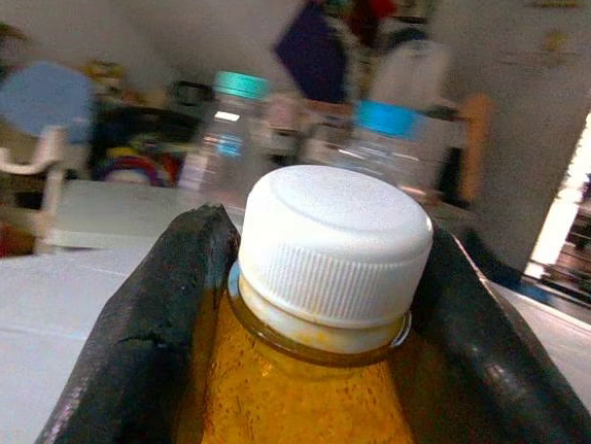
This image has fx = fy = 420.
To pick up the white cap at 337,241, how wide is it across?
Roughly 2.8 cm.
